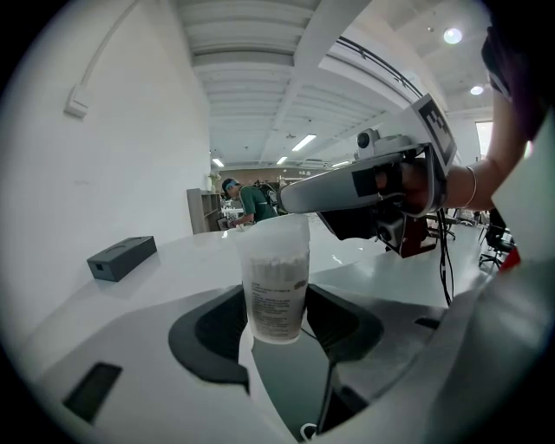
real distance the spot at pixel x=257, y=127 to the spot at pixel x=303, y=271 = 3.46 m
the spot at pixel x=257, y=127 observed depth = 2.66 m
the spot at pixel x=346, y=153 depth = 3.89 m
the spot at pixel x=303, y=271 compared to the spot at pixel x=341, y=153, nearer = The spot at pixel x=303, y=271
depth to the spot at pixel x=263, y=126 = 2.65 m
farther object (the spot at pixel x=362, y=127 | the spot at pixel x=206, y=112) = The spot at pixel x=362, y=127
